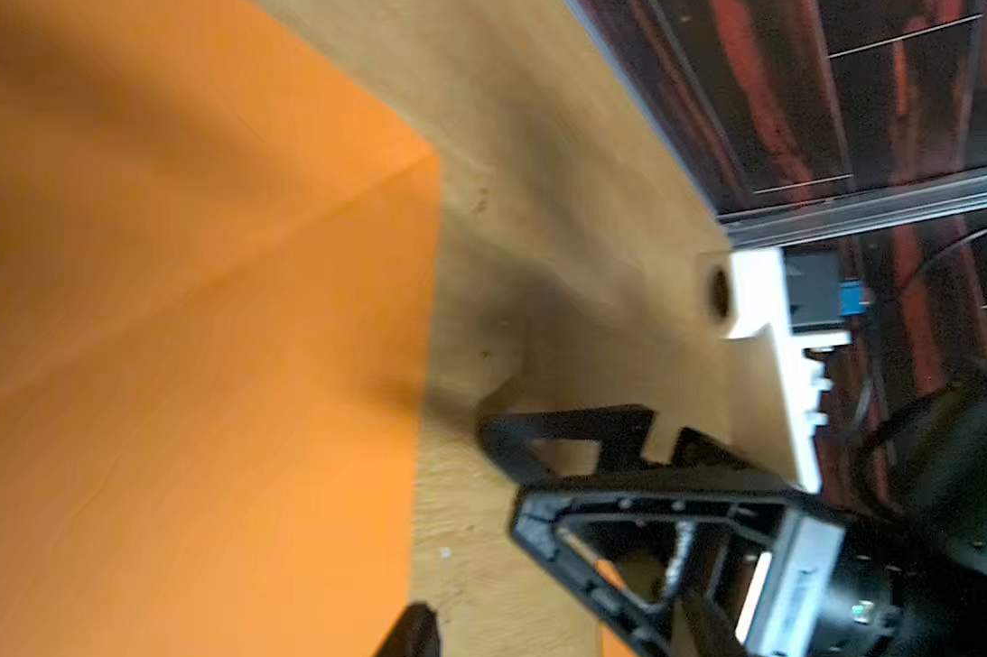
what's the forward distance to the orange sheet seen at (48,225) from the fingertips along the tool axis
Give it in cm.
6.5
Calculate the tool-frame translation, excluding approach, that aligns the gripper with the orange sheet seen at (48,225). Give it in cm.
left: 11.2; up: 3.8
